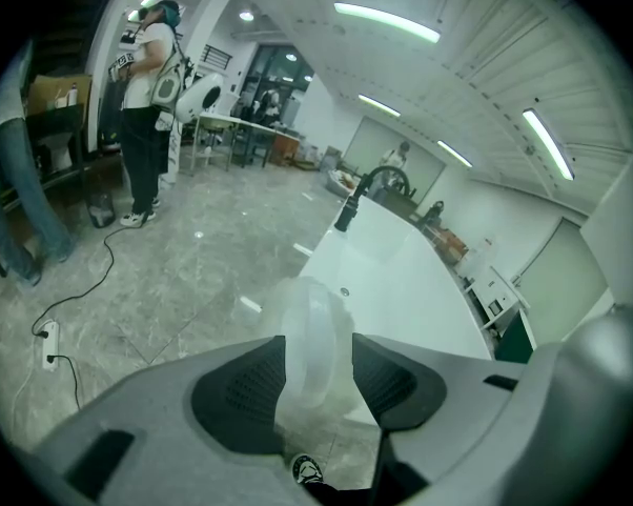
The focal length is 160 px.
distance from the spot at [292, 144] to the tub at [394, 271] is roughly 3.93 metres
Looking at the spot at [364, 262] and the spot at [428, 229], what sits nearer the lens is the spot at [364, 262].
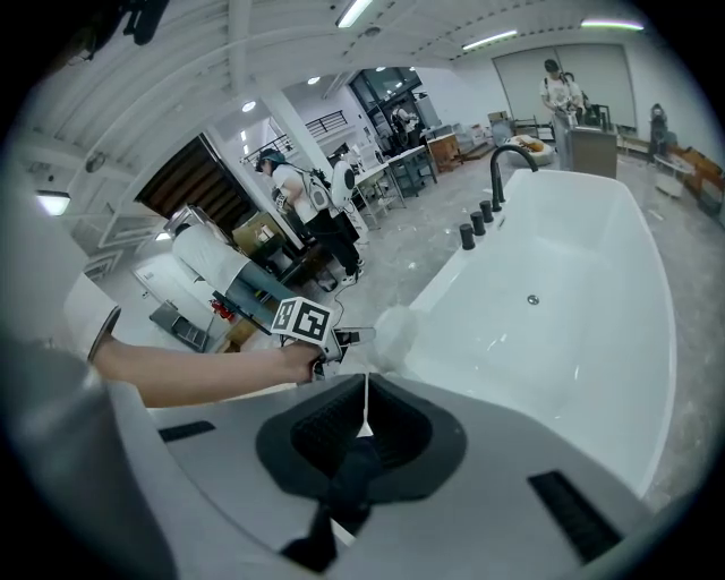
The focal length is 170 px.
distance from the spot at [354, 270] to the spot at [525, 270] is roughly 1.50 metres
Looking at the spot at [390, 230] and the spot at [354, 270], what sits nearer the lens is the spot at [354, 270].
